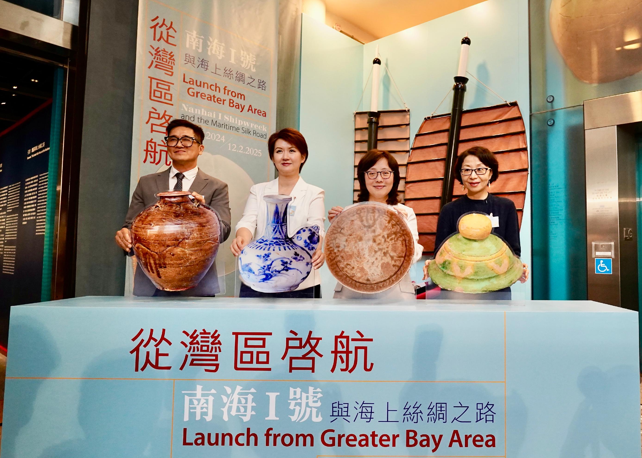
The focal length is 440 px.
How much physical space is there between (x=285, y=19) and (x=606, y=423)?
439 centimetres

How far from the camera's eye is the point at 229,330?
1.52m

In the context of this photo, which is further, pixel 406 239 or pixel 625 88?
pixel 625 88

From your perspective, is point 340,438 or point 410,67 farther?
point 410,67

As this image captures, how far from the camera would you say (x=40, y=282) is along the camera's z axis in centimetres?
331

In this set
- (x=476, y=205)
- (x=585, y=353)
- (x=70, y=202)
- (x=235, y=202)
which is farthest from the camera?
(x=235, y=202)

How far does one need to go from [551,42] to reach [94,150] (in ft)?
12.4

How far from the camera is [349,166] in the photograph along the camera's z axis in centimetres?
507

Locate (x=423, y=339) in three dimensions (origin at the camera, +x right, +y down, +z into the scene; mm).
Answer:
(344, 369, 1438)

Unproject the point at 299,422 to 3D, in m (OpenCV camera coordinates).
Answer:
(-0.06, 0.64, 1.49)

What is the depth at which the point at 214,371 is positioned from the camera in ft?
5.00

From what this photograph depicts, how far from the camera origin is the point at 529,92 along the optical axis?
379cm

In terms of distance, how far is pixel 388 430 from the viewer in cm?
145

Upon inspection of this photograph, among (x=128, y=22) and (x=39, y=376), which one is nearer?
(x=39, y=376)

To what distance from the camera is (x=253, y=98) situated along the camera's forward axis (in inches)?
162

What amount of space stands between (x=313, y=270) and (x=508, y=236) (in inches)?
41.5

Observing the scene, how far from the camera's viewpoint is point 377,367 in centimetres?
146

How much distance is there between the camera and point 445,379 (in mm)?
1430

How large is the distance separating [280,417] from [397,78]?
4.14m

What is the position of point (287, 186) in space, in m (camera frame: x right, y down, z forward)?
(-0.15, -0.21, 2.16)

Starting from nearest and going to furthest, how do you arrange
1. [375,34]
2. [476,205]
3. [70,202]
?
[476,205], [70,202], [375,34]

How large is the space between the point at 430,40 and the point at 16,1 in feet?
11.3

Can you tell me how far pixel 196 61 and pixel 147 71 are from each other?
431 mm
